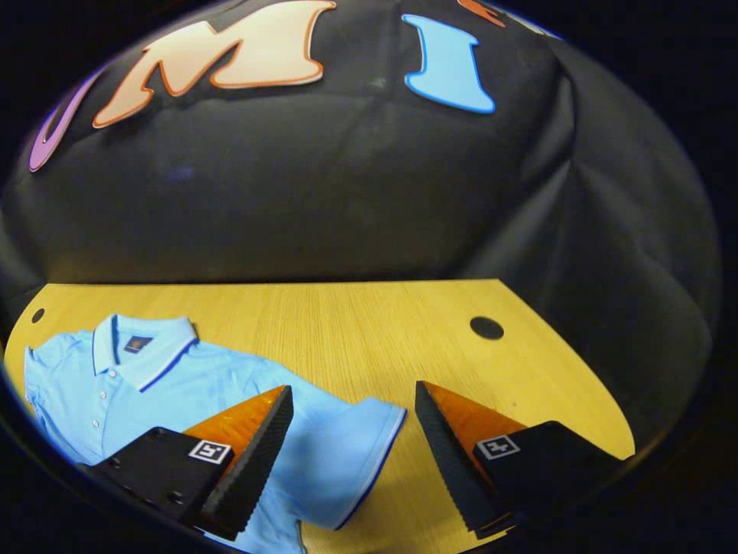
Q: Which is nearer to the camera, would you say: pixel (248, 365) or pixel (443, 295)?
A: Pixel (248, 365)
Q: Range to pixel (460, 385)?
A: Approx. 0.222 metres
Q: If I'm looking through this camera, how far away is pixel (358, 265)?
A: Approx. 0.374 metres
Q: distance from pixel (345, 336) to pixel (221, 381)?
A: Approx. 0.149 metres
Q: Based on this photo, what's the distance between pixel (460, 385) and pixel (248, 365)?
A: Approx. 0.219 metres
Q: what depth is pixel (221, 381) at
A: Approx. 0.183 metres
Q: Which is nearer to the camera, would you say: pixel (345, 336) or pixel (364, 435)?
A: Pixel (364, 435)
